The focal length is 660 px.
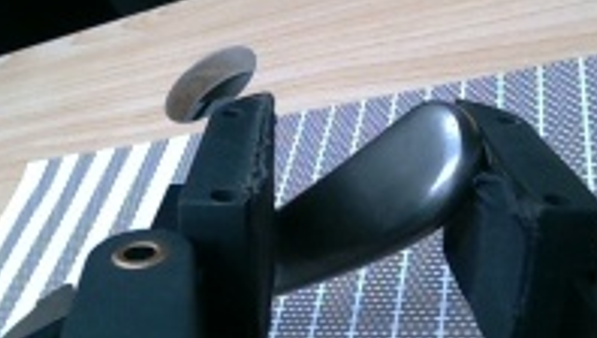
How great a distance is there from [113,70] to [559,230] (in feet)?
1.074

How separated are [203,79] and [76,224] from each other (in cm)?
8.7

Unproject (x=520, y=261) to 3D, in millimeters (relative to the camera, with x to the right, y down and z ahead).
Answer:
(26, 11, 76)

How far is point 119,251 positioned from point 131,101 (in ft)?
0.889

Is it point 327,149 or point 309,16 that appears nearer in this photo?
point 327,149

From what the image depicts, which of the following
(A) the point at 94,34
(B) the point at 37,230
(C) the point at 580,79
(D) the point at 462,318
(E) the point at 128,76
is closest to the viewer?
(D) the point at 462,318

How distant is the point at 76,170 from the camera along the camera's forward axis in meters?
0.313

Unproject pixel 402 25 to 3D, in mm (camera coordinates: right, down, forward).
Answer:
(43, -59, 264)

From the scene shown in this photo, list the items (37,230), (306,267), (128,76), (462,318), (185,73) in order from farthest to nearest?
(128,76) → (185,73) → (37,230) → (462,318) → (306,267)

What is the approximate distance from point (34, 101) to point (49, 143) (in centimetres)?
5.9

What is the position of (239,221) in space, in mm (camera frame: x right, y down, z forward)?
(-7, 6, 76)

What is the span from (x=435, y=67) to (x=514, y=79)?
0.107ft

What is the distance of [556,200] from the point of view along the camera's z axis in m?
0.075

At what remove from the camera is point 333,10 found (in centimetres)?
29.8

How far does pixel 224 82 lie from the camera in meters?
0.301

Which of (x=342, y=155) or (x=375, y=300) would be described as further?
(x=342, y=155)

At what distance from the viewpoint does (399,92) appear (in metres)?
0.238

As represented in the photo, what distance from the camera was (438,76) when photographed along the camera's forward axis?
23.4 centimetres

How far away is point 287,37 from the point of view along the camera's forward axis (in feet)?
0.987

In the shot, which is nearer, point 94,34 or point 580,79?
point 580,79

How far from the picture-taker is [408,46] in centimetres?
25.3

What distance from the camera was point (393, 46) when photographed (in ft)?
0.847

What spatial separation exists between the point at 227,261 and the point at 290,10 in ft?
0.832
